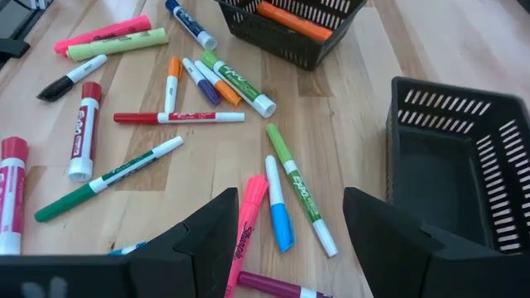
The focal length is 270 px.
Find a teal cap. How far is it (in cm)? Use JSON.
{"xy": [209, 59], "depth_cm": 31.8}
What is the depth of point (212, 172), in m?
0.254
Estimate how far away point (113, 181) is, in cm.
24.3
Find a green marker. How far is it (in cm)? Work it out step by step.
Position in the image: (282, 150)
Endpoints: (269, 123), (334, 255)
Apparent size = √((334 - 269)² + (255 - 123)²) = 147 px
Physical size ≈ 13.6 cm
Depth = focal length × physical size / apparent size = 270 × 13.6 / 147 = 25.0 cm
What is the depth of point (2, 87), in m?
0.310
